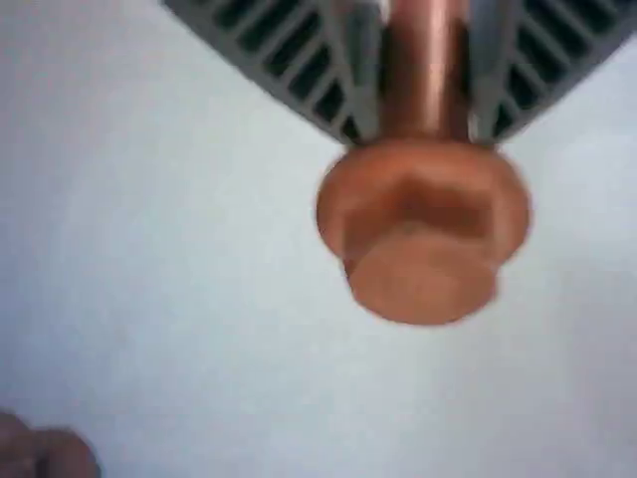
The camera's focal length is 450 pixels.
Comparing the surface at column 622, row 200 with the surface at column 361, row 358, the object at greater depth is the surface at column 361, row 358.
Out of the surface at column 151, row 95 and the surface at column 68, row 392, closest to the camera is the surface at column 151, row 95.
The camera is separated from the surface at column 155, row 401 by 18.7 cm.
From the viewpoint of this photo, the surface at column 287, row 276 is 14.7 cm away.
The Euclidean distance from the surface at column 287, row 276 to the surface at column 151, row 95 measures 6.7 cm.
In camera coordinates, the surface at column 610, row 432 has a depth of 19.1 cm.
